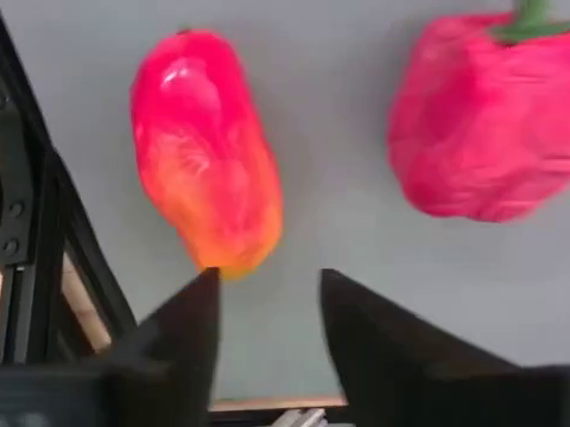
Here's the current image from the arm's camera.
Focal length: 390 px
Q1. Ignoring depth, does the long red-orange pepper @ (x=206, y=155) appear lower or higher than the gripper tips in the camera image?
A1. higher

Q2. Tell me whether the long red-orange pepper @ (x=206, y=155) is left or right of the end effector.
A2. left

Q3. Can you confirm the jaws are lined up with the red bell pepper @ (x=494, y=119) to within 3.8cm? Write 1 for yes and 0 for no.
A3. 0

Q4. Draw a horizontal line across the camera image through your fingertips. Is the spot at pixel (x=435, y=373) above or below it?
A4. below

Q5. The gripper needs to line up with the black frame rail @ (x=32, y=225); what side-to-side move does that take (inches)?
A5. left 4in

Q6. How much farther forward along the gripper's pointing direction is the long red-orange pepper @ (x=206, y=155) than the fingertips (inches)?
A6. 2in

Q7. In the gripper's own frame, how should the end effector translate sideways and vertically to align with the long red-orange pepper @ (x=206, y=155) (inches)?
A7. left 1in and up 1in

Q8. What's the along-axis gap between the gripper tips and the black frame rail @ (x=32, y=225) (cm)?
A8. 8cm

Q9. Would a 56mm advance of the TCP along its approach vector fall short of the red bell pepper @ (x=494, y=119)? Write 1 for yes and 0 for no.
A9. 0

